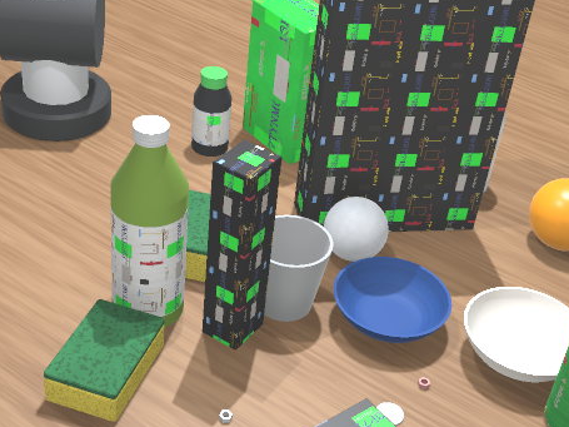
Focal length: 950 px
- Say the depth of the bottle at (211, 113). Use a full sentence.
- Relative to the camera, the bottle at (211, 113) sits at a depth of 108.6 cm.
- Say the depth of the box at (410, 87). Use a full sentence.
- Relative to the camera, the box at (410, 87) sits at a depth of 92.8 cm.
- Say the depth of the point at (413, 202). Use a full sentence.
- Relative to the camera, the point at (413, 202) sits at a depth of 101.8 cm.
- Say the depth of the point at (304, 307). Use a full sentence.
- Relative to the camera, the point at (304, 307) sits at a depth of 90.4 cm.
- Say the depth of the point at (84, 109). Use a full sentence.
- Relative to the camera, the point at (84, 109) sits at a depth of 111.1 cm.
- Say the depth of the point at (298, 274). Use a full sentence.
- Relative to the camera, the point at (298, 274) sits at a depth of 86.2 cm.
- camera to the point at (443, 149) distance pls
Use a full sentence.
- The camera is separated from the point at (443, 149) by 98.1 cm.
